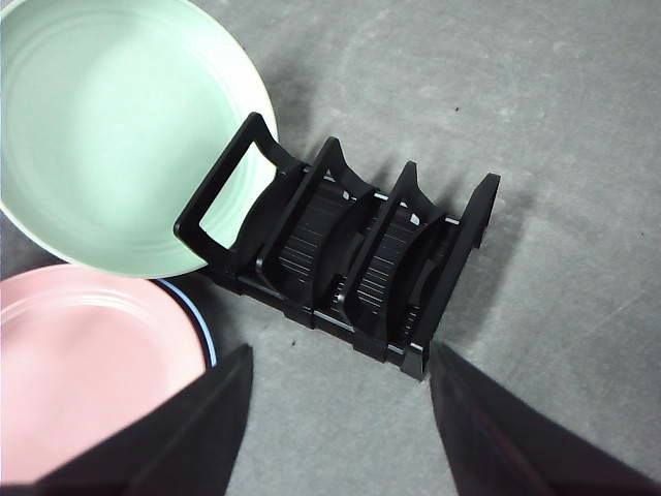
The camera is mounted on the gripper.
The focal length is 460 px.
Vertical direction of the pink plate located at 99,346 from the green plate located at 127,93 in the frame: down
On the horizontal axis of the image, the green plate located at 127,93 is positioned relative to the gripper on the left.
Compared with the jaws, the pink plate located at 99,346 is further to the left in the image.
